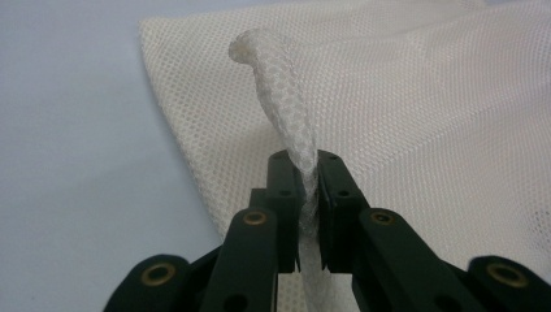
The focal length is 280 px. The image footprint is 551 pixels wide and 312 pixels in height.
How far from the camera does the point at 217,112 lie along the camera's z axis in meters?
0.183

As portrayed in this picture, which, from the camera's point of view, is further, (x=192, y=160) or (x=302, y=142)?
(x=192, y=160)

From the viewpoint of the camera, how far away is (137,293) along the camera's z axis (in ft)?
0.178

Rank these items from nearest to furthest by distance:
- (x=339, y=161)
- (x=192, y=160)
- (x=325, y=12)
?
(x=339, y=161) → (x=192, y=160) → (x=325, y=12)

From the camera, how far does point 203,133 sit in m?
0.176

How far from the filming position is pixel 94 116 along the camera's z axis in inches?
6.76

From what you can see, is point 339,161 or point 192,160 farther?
point 192,160

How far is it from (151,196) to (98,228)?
0.030m

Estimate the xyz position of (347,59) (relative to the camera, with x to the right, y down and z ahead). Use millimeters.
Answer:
(57, -74, 216)

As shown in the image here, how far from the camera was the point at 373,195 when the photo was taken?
185 mm

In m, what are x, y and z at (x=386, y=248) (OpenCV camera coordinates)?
(0.025, 0.021, 0.062)

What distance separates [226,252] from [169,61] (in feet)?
0.543

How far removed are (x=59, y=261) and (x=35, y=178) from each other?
47 mm

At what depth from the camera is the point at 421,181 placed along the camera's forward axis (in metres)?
0.198

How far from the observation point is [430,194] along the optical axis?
0.198 m

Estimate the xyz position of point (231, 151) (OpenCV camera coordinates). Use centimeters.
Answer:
(-2.6, -0.2, 17.6)

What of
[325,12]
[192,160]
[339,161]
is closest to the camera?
[339,161]

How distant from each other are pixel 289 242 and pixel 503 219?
0.213 meters

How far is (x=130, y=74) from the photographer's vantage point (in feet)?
0.618

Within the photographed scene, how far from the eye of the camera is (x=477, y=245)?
0.196 metres

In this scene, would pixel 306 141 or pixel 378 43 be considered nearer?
pixel 306 141

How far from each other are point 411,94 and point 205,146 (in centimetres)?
16.5

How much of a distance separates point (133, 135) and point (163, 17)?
93 millimetres
